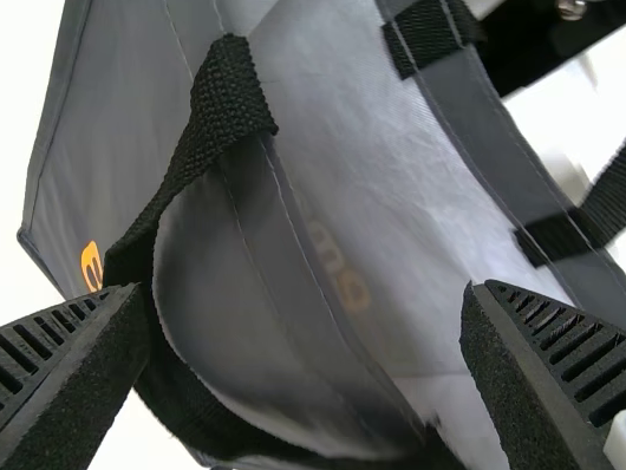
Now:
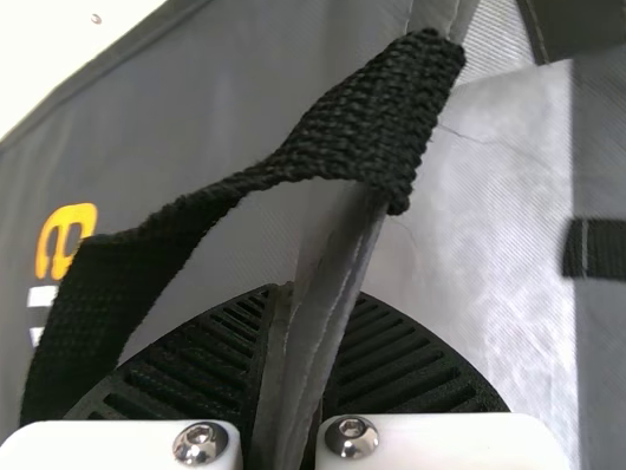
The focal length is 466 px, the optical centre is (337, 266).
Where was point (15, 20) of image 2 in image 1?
out of view
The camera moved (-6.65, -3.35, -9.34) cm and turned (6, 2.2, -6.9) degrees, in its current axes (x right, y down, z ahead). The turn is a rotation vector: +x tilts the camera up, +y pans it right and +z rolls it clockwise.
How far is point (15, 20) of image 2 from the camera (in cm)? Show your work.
In image 1: out of view, so can't triangulate
Depth ≈ 50.8 cm
